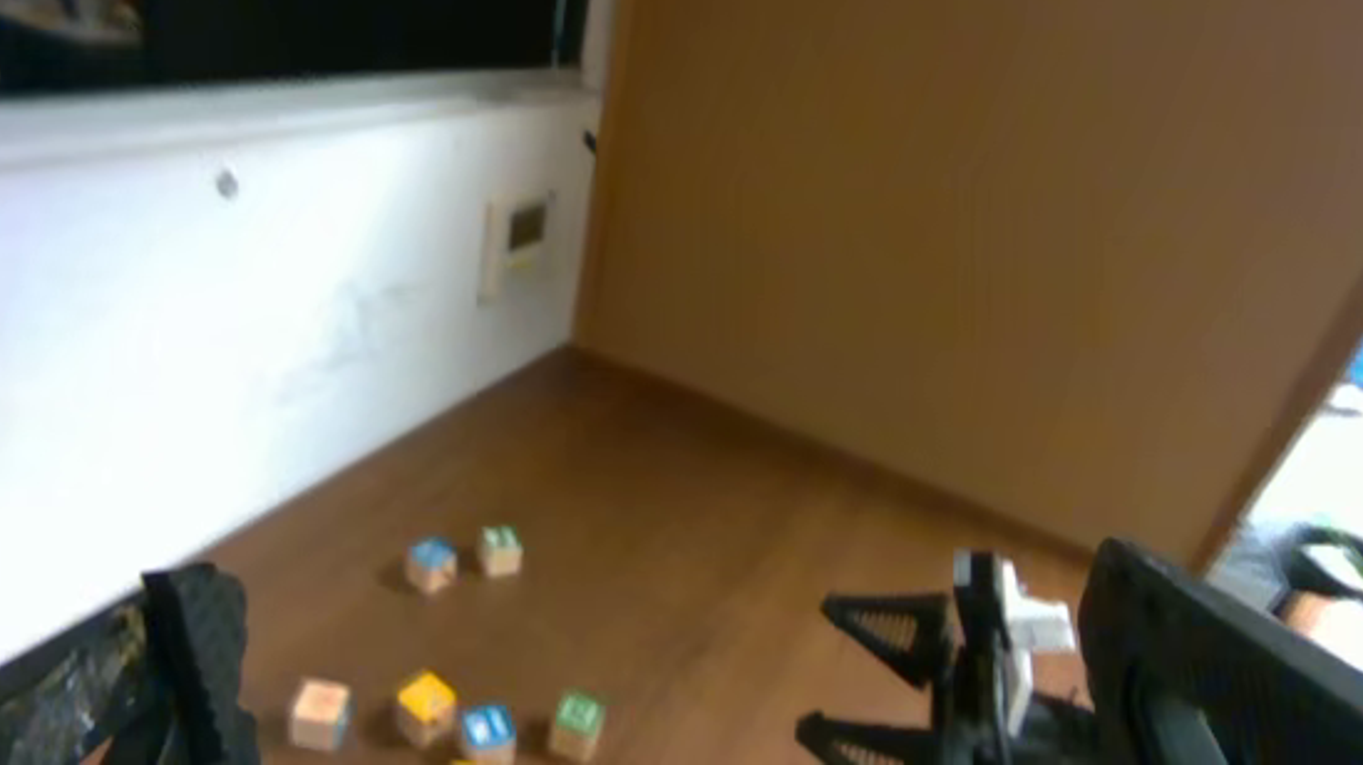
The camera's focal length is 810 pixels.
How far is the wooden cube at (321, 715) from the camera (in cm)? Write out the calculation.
Real span ≈ 4.1 cm
Endpoints: (291, 710), (349, 720)
Span in pixels = sqrt((349 - 291)^2 + (720 - 710)^2) = 59 px
Distance = focal length * real span / span in pixels = 810 * 4.1 / 59 = 56.3 cm
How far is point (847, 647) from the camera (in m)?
0.741
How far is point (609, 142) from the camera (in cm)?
110.0
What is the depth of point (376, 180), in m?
0.754
